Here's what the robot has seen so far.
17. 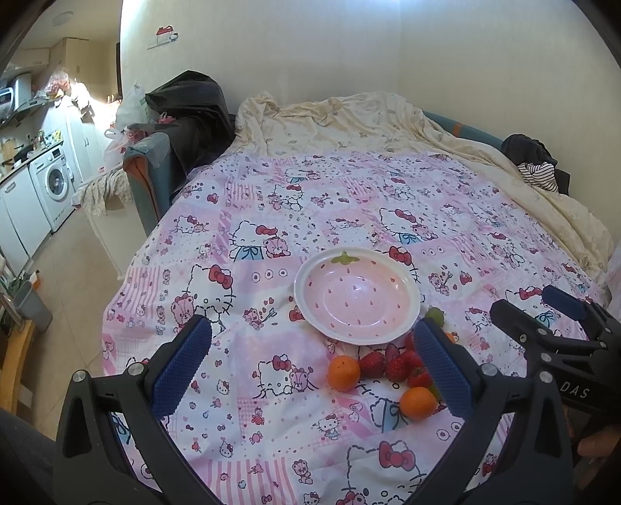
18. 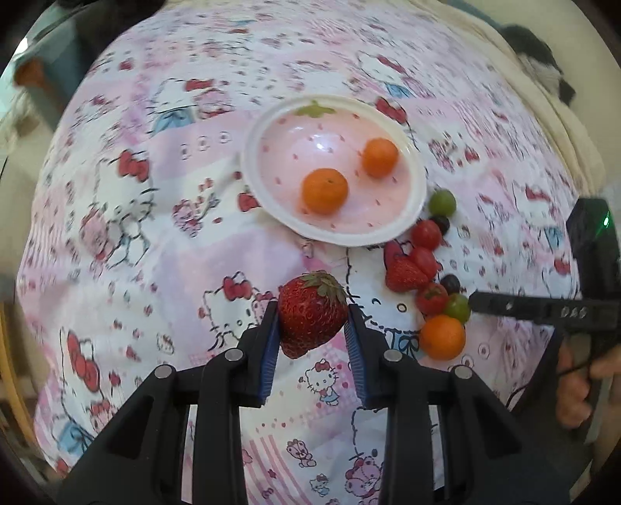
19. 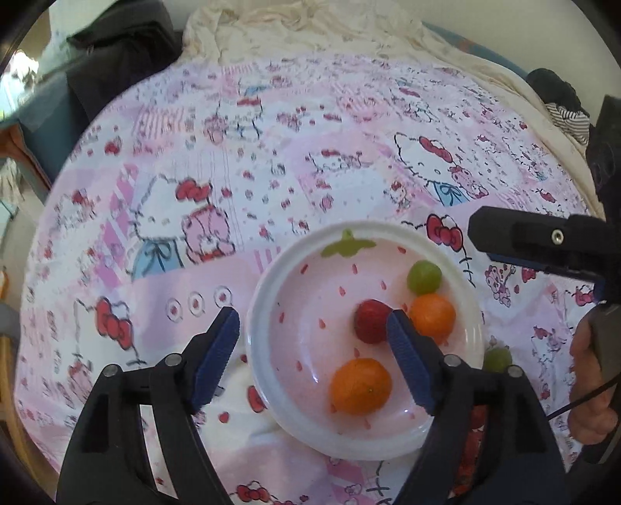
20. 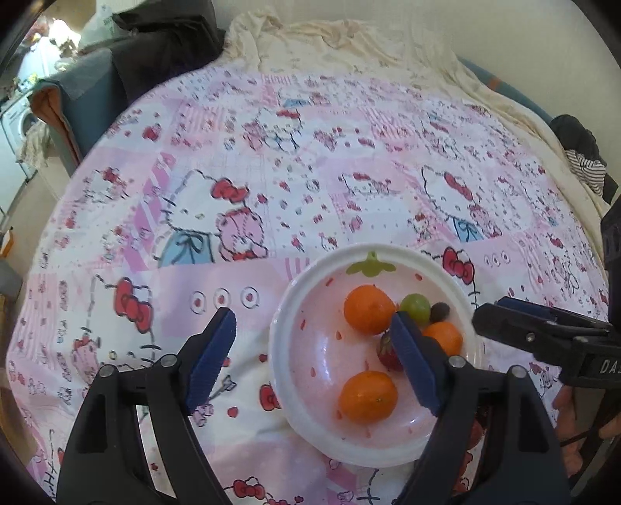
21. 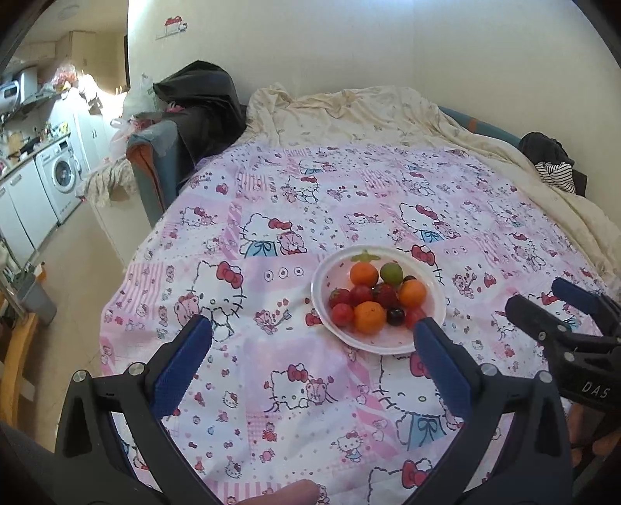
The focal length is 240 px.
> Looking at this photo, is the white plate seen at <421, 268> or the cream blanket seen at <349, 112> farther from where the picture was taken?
cream blanket
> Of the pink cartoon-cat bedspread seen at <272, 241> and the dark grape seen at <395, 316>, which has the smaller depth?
dark grape
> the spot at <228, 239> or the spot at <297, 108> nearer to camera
spot at <228, 239>
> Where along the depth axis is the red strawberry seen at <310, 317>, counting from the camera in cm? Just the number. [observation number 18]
10.1
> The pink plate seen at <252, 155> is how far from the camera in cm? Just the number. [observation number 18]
21.7
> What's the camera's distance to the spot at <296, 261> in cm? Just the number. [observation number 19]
19.3
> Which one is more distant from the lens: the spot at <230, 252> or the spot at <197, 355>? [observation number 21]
spot at <230, 252>
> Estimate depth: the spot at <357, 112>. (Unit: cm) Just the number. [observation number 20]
40.2
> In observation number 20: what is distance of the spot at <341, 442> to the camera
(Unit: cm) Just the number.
13.0
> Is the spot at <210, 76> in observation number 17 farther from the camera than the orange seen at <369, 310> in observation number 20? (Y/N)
Y
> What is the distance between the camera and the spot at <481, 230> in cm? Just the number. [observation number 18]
23.8
